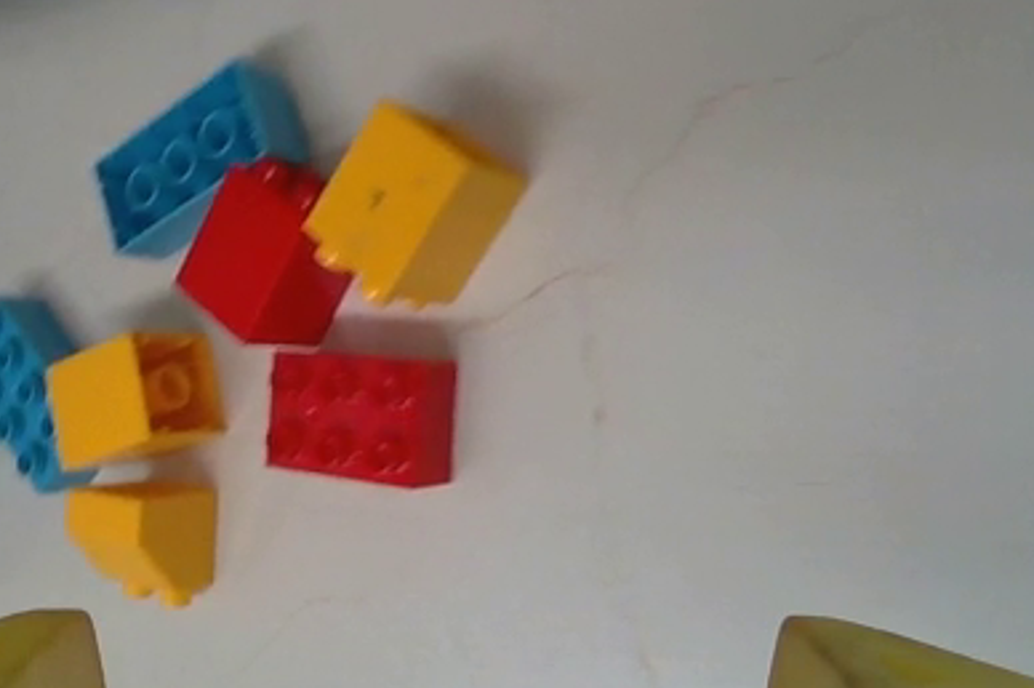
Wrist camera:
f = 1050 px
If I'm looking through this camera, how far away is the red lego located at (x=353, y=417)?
26.8 centimeters.
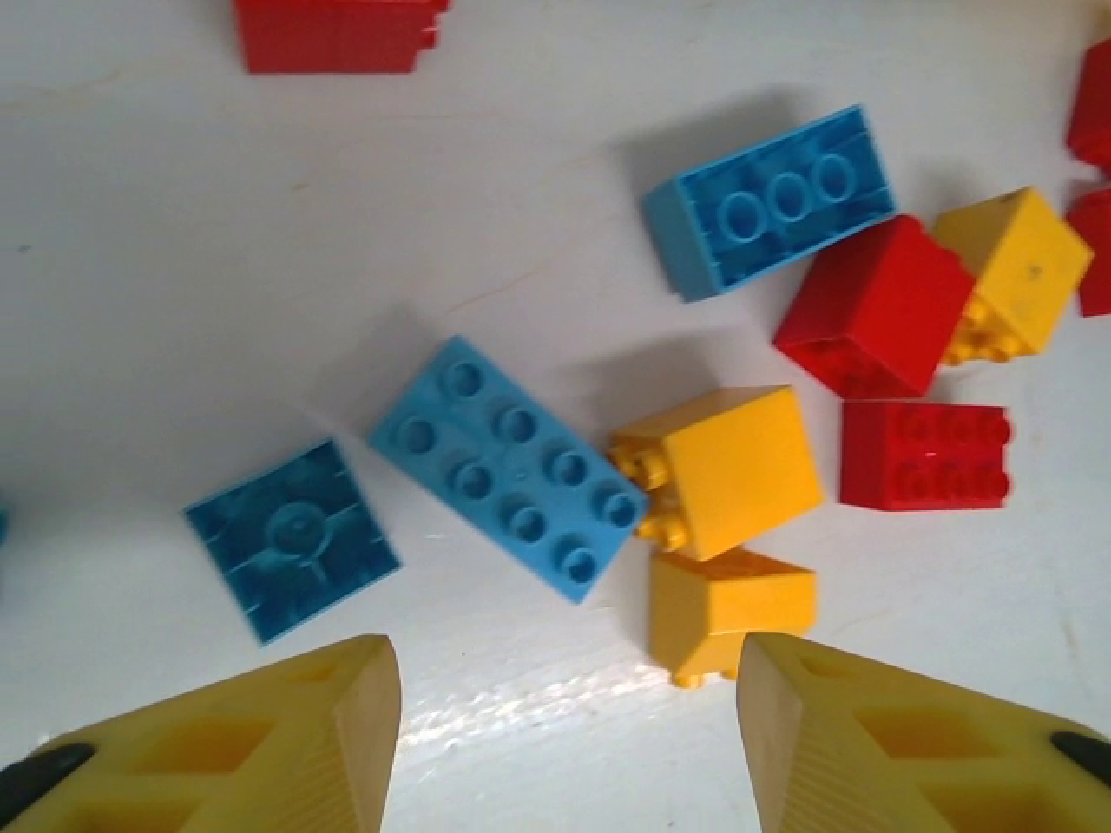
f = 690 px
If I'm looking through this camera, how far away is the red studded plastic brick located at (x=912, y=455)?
19.7 centimeters.
